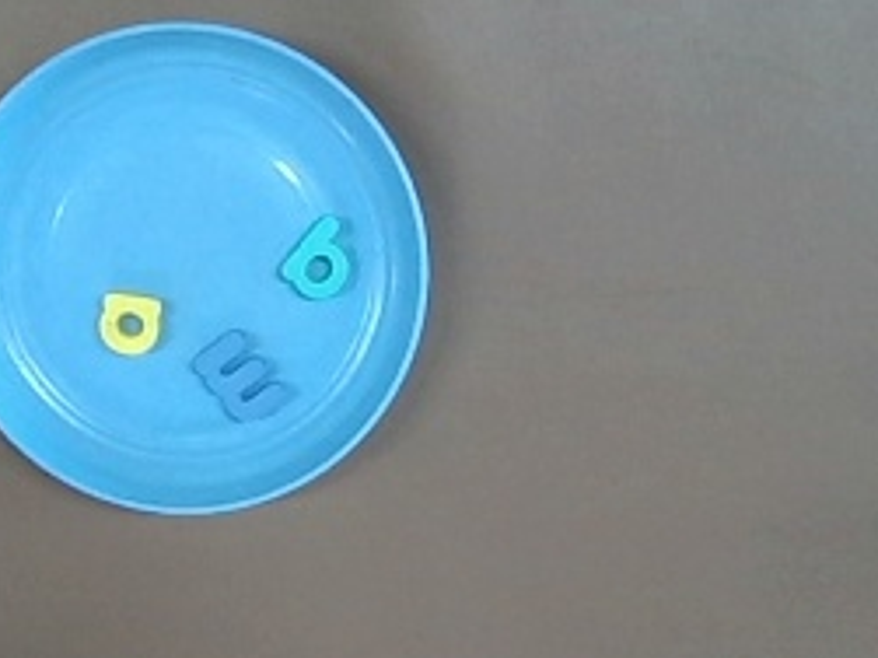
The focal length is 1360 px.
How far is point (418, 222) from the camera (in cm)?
54.3
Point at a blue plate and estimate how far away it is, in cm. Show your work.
Location: (183, 236)
Edge pixels: (183, 26), (183, 512)
Apparent size = 512 - 26 = 486 px
Real size: about 19.7 cm
Depth = focal length * real size / apparent size = 1360 * 19.7 / 486 = 55.1 cm
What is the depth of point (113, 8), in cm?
55.2
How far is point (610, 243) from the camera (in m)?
0.57
